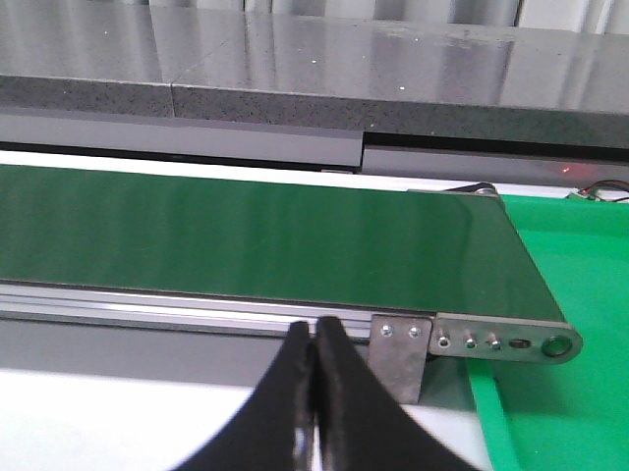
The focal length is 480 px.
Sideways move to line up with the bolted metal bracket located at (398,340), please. Right by 0.046 metres.
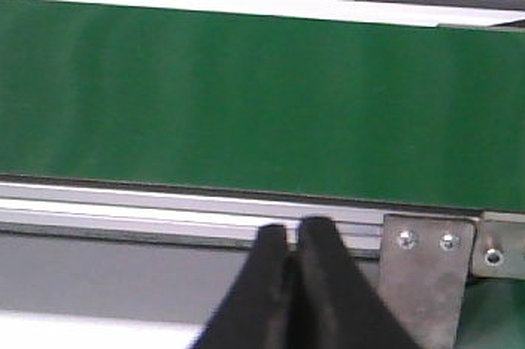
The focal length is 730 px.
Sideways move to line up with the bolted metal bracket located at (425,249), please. Right by 0.046 metres.
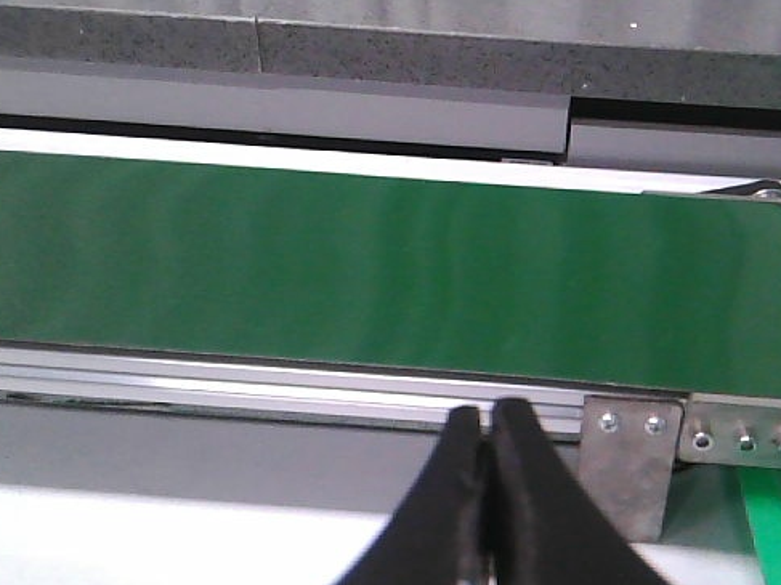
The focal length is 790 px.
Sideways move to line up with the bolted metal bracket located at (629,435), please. Right by 0.047 metres.
